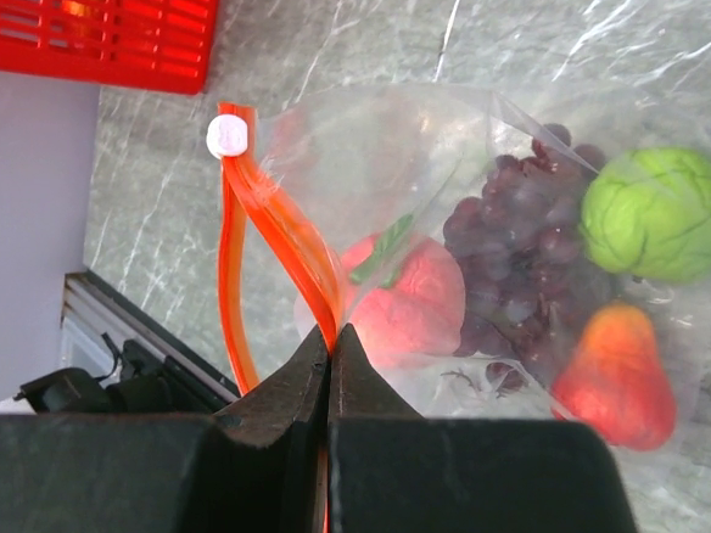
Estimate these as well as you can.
[request] Is the camera closer to the point at (37, 134) than to the point at (189, 55)?
[reply] no
[request] Is the camera more than 200 millimetres away from the point at (471, 119)?
[reply] yes
[request] Distance of the point at (112, 82) relative to the point at (471, 119)? A rough figure will do. Answer in a sentence.
[reply] I get 313 millimetres.
[request] Check whether the distance from the camera to the point at (413, 40) is below 660 millimetres.
[reply] yes
[request] Which is nearer to the camera, would you say: the point at (558, 226) or the point at (112, 82)? Answer in a sentence.
[reply] The closer one is the point at (558, 226).
[request] Give me the depth of the point at (374, 69). A rough figure will do. Answer in a sentence.
[reply] That's 380 millimetres.
